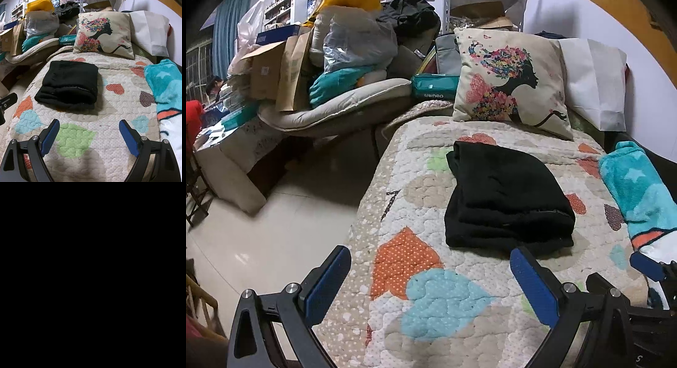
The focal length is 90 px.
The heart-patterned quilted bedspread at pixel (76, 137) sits 165 millimeters from the camera.
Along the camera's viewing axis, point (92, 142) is 156 millimeters out.
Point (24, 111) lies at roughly 204 millimeters from the camera.
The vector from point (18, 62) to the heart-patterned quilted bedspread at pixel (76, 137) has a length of 798 millimeters.
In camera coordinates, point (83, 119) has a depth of 200 millimeters.
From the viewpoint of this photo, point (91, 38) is 437 millimeters away.
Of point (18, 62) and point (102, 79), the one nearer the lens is point (102, 79).
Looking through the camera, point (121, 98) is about 252 millimeters away.
